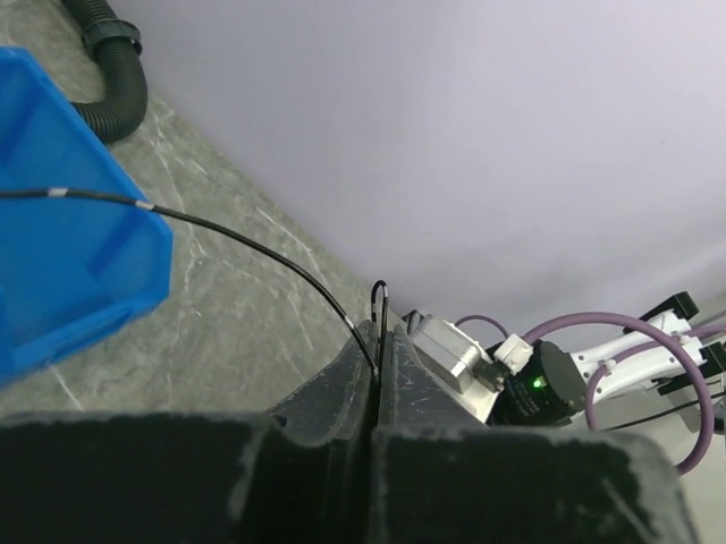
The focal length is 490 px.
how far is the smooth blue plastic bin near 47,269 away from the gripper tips Roughly 43.7 centimeters
